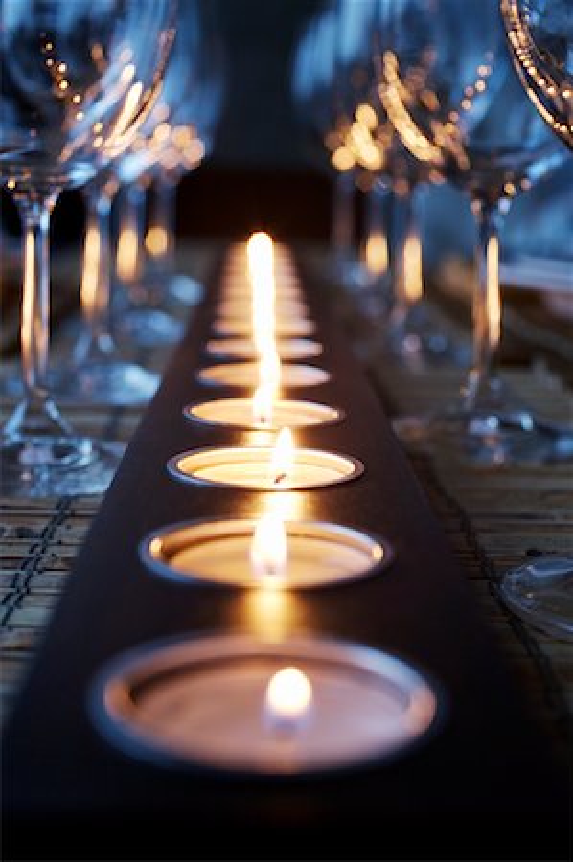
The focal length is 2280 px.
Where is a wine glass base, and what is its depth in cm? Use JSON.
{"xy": [104, 384], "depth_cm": 74.0}
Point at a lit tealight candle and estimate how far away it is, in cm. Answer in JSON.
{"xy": [263, 412], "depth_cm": 55.6}
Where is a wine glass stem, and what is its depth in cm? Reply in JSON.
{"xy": [485, 307], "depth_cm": 70.8}
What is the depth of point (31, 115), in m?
0.582
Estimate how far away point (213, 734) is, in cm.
37.7
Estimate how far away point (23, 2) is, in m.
0.569
